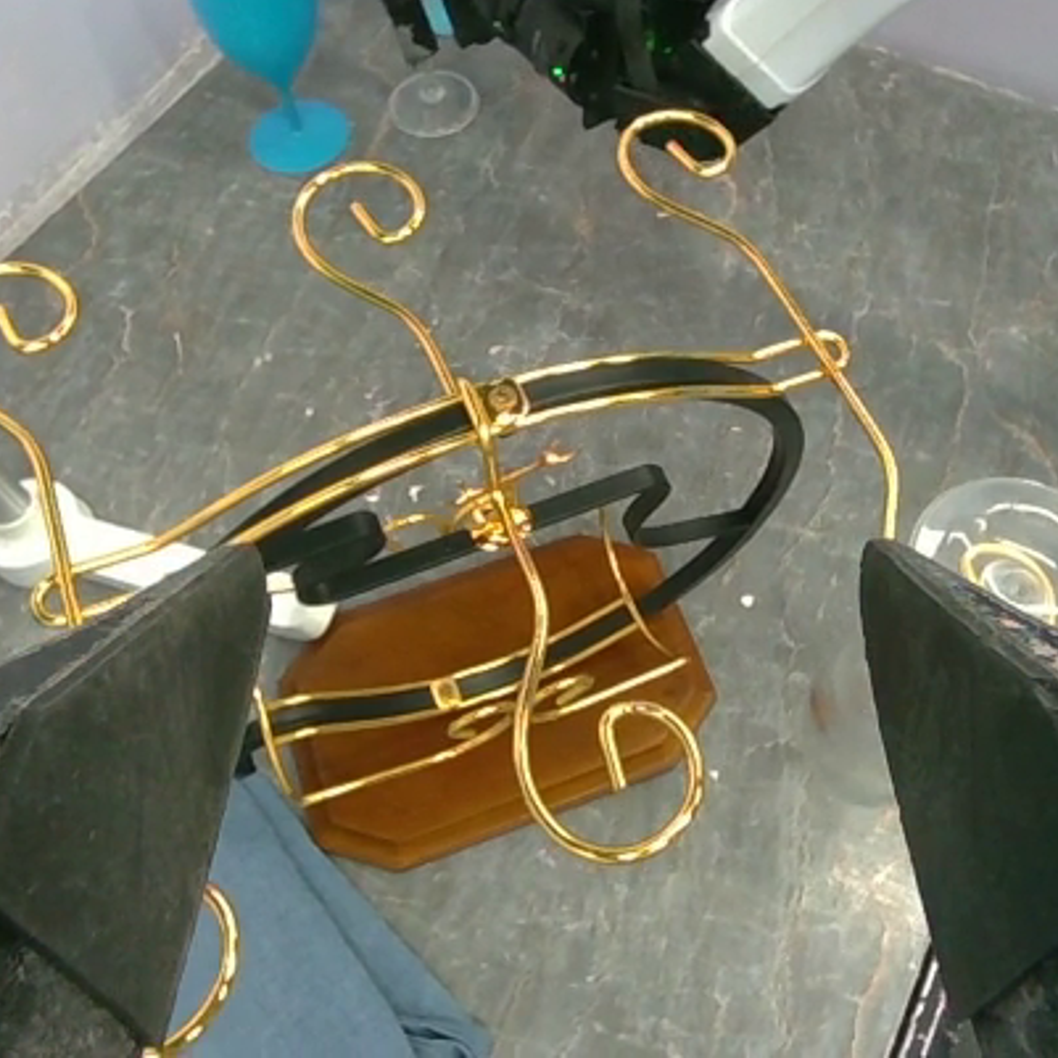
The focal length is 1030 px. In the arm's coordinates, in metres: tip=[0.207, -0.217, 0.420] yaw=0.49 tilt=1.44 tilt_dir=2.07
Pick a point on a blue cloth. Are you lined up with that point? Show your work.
Blue cloth: at (331, 985)
Where the gripper would land, going straight down: (586, 909)
Gap right in the image ≈ -0.113 m
Gap up in the image ≈ -0.034 m
Image right, in the arm's axes = (cos(yaw), sin(yaw)) = (cos(0.49), sin(0.49)) = (0.882, 0.471)
Image up, in the arm's axes = (-sin(yaw), cos(yaw)) = (-0.471, 0.882)
Move = gap right × image right + gap up × image up = -0.113 × (0.882, 0.471) + (-0.034) × (-0.471, 0.882) = (-0.084, -0.083) m
Target = tip + move = (0.207, -0.217) + (-0.084, -0.083) = (0.123, -0.300) m
Distance to move = √((-0.084)² + (-0.083)²) = 0.118 m
Lined up (within 0.02 m)? 0.118 ≥ 0.02, so no
